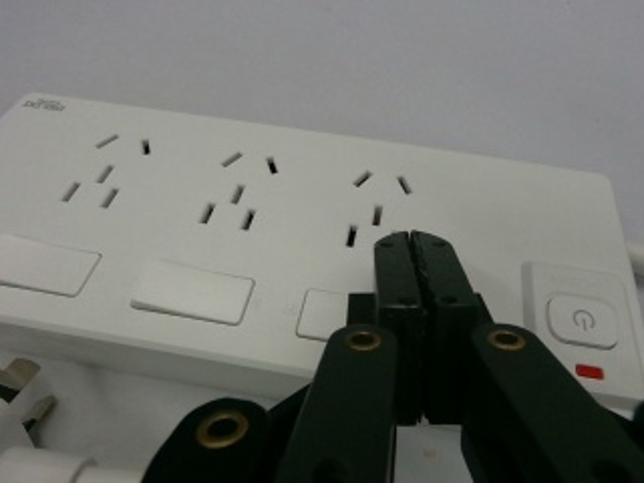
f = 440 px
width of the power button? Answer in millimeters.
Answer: 17mm
